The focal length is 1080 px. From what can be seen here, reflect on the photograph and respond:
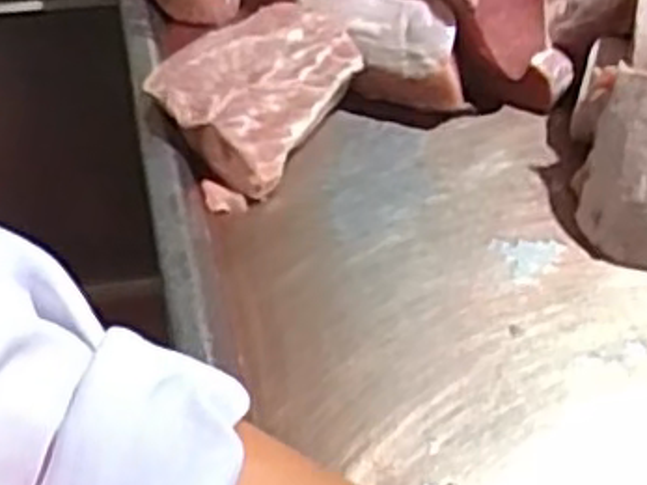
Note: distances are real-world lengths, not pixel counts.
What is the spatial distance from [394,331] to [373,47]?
299mm

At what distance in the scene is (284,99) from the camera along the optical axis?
0.900 m

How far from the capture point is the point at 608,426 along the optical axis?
2.411 feet

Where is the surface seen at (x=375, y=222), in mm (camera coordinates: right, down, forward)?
(42, -16, 869)

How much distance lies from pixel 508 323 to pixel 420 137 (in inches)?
9.46

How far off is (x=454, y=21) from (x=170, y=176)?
0.291m

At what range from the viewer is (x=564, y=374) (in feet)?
2.483

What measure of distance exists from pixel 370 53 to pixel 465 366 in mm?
335

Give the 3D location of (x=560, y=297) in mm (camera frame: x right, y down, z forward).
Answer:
(181, 42, 814)

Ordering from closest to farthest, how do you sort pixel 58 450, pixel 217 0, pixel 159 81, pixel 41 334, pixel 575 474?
pixel 58 450, pixel 41 334, pixel 575 474, pixel 159 81, pixel 217 0

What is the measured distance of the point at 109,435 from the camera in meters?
0.284

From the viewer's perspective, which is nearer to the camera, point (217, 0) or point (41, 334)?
point (41, 334)

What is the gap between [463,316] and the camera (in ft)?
2.606

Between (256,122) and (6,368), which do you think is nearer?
(6,368)

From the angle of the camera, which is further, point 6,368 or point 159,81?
point 159,81

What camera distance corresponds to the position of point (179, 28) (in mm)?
1071

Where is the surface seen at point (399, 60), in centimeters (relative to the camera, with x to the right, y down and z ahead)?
(6.8, -16.1, 95.2)

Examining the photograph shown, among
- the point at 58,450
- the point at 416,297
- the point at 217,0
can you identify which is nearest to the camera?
the point at 58,450

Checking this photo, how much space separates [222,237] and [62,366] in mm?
550

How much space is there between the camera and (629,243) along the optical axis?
0.833 meters

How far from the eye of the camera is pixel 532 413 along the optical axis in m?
0.736

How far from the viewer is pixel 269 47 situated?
92.6 centimetres

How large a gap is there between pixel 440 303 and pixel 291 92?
0.756 feet
